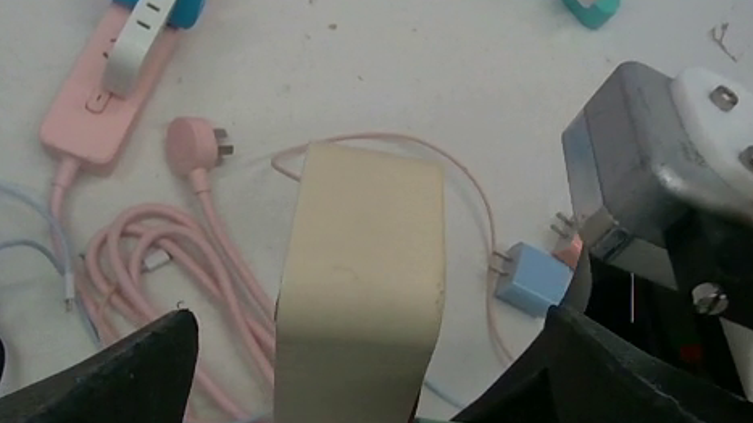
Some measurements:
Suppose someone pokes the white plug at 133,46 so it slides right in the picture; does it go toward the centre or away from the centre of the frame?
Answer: toward the centre
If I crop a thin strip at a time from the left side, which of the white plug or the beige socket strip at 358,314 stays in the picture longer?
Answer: the beige socket strip
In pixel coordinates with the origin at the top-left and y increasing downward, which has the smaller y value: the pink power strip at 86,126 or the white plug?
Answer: the white plug
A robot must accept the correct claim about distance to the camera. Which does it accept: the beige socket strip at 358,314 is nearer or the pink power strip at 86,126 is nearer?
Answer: the beige socket strip is nearer
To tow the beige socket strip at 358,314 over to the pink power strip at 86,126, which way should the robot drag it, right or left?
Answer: left
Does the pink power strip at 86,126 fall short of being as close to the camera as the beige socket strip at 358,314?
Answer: yes
